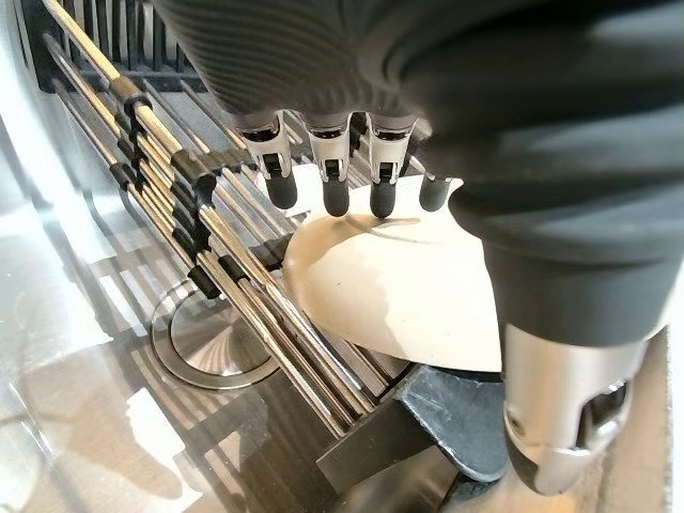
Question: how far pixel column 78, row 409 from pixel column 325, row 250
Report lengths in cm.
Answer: 23.4 centimeters.

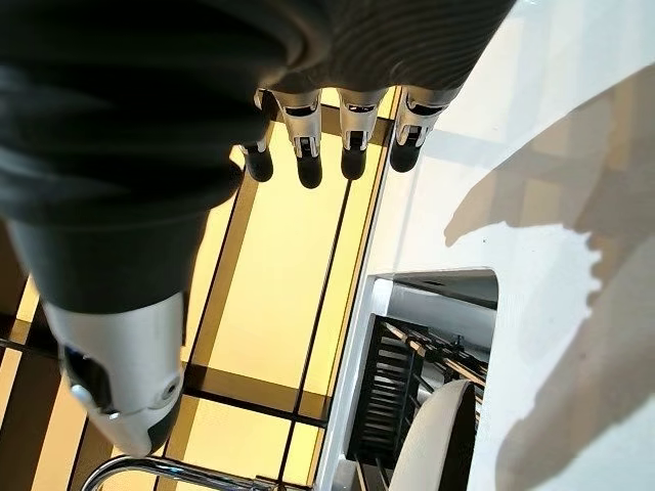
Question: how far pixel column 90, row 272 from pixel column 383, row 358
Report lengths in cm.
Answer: 49.2 centimeters.

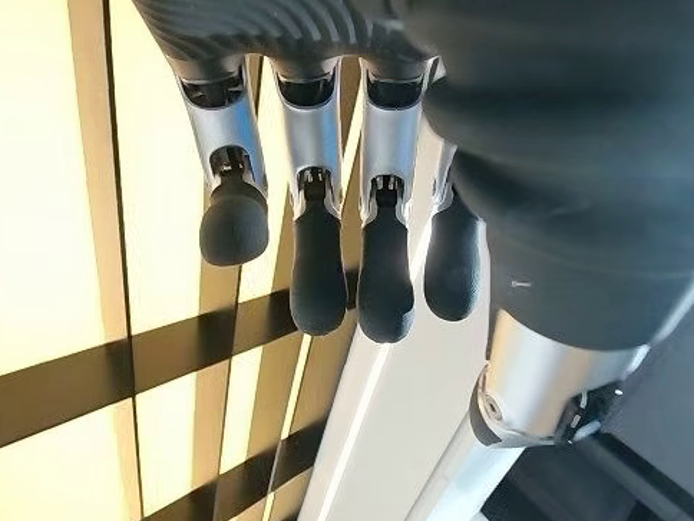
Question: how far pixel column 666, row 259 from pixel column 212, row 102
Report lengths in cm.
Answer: 10.3 centimeters.

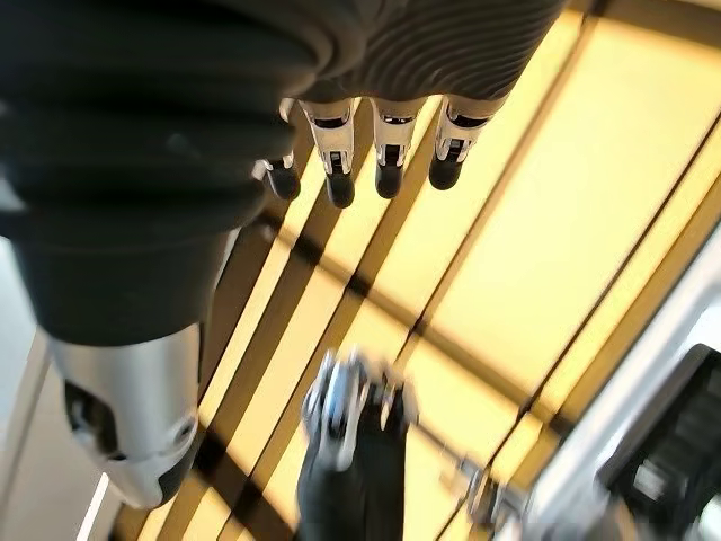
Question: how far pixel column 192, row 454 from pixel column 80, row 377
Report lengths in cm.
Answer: 3.4 centimeters.

